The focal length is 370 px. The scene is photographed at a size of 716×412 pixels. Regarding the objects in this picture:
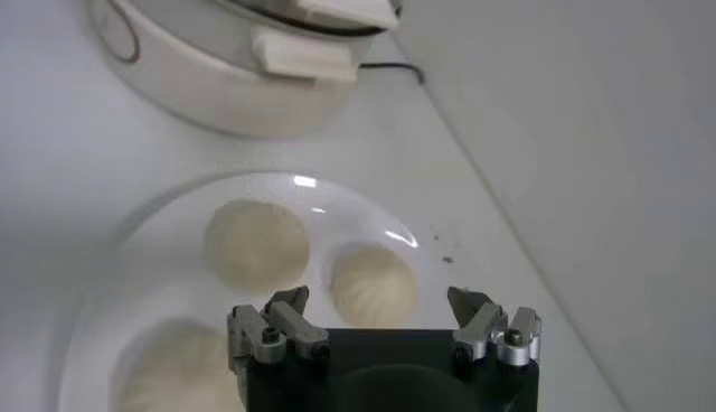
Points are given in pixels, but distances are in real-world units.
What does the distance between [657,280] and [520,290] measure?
0.14 metres

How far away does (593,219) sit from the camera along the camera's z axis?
0.44 metres

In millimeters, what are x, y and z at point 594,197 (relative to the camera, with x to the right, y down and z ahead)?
(280, -12, 438)

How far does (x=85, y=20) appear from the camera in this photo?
1.152ft

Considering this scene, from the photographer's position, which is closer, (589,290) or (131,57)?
(131,57)

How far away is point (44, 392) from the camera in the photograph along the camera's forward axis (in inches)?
8.78

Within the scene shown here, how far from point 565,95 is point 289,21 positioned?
0.36m

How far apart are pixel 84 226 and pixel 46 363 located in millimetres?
94

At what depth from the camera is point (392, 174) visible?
0.43 metres

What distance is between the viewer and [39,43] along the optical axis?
0.32m

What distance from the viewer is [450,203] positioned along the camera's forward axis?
0.45 m

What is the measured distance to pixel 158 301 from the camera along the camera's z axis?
264 mm

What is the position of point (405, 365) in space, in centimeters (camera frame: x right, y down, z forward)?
(1.7, 6.0, 13.9)

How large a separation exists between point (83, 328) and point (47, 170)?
0.432ft

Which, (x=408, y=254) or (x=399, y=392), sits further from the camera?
(x=408, y=254)

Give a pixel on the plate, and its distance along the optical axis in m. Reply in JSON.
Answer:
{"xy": [134, 258], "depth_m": 0.261}

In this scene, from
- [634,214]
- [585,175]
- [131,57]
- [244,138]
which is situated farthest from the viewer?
[585,175]

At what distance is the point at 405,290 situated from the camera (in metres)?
0.36
